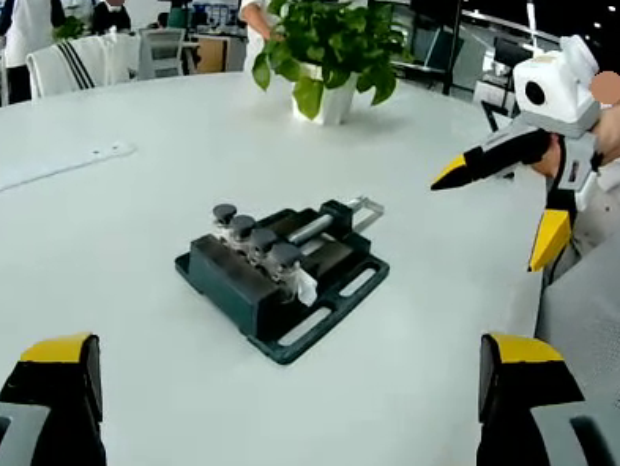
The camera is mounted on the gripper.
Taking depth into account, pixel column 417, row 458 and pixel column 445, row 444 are 2.3 centimetres apart.
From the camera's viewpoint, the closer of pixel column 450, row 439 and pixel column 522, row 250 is pixel column 450, row 439.
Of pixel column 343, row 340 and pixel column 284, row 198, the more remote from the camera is pixel column 284, row 198.
